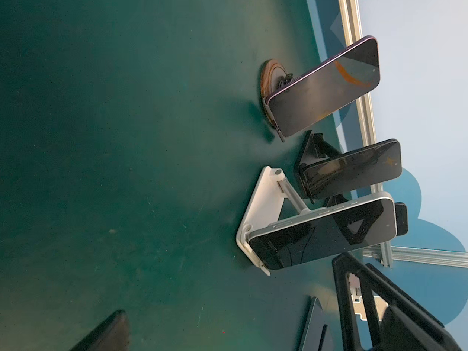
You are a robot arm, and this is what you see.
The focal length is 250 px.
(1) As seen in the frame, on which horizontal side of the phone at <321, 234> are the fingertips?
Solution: left
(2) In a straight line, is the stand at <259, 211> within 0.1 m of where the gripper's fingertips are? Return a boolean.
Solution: false
